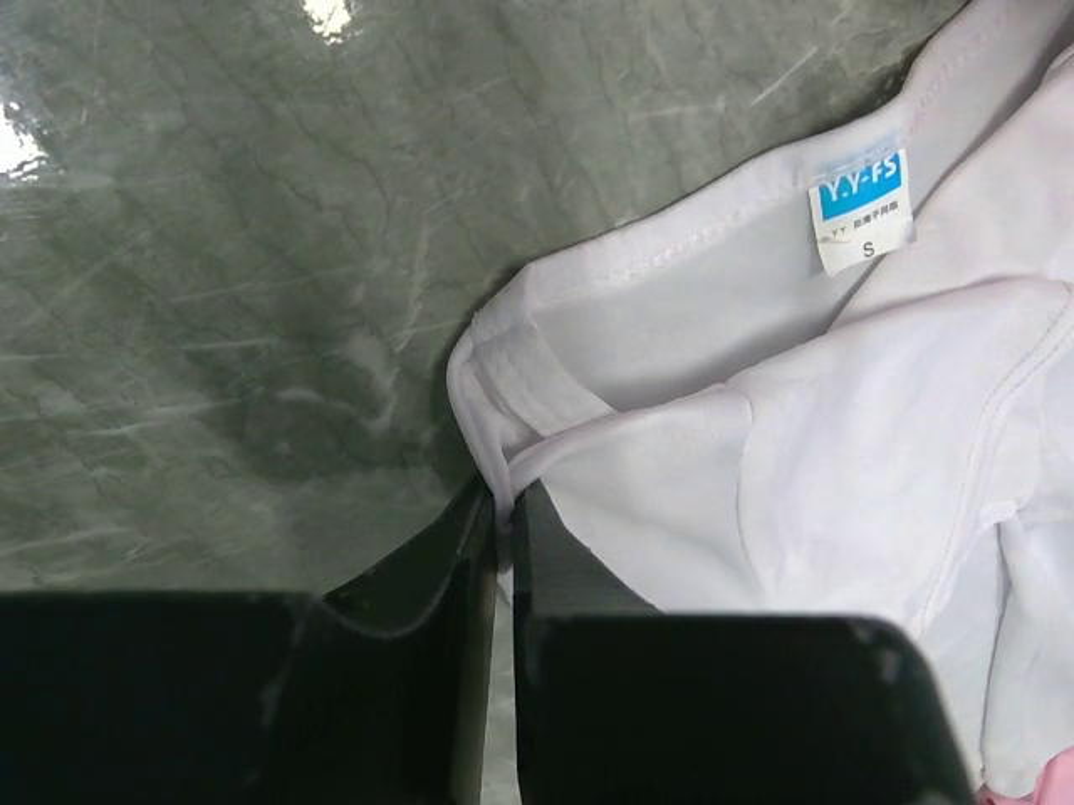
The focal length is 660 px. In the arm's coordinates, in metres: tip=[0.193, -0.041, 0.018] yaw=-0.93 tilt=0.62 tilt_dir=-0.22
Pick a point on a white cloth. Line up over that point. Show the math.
White cloth: pixel (766, 435)
Where the gripper would land: (494, 467)
Gap right in the picture ≈ 0.085 m
Gap up in the picture ≈ -0.012 m, after correcting for the viewing angle (in raw pixels, the point is above the landing spot)
Picture right, in the arm's axes = (cos(yaw), sin(yaw)) = (cos(-0.93), sin(-0.93)) = (0.598, -0.802)
Picture up, in the arm's axes = (-sin(yaw), cos(yaw)) = (0.802, 0.598)
Move = gap right * picture right + gap up * picture up = 0.085 * (0.598, -0.802) + (-0.012) * (0.802, 0.598) = (0.041, -0.075) m
New position = tip + move = (0.193, -0.041) + (0.041, -0.075) = (0.234, -0.116) m
Length of the move = sqrt(0.041^2 + (-0.075)^2) = 0.085 m
Already lined up (within 0.02 m)? 0.085 >= 0.02, so no
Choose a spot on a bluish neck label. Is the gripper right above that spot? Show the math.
Bluish neck label: pixel (860, 188)
Where the gripper would land: (494, 467)
Gap right in the picture ≈ 0.100 m
Gap up in the picture ≈ 0.057 m
Picture right, in the arm's axes = (cos(yaw), sin(yaw)) = (cos(-0.93), sin(-0.93)) = (0.598, -0.802)
Picture up, in the arm's axes = (-sin(yaw), cos(yaw)) = (0.802, 0.598)
Move = gap right * picture right + gap up * picture up = 0.100 * (0.598, -0.802) + 0.057 * (0.802, 0.598) = (0.106, -0.046) m
New position = tip + move = (0.193, -0.041) + (0.106, -0.046) = (0.299, -0.087) m
Length of the move = sqrt(0.106^2 + (-0.046)^2) = 0.116 m
Lined up (within 0.02 m)? 0.116 >= 0.02, so no
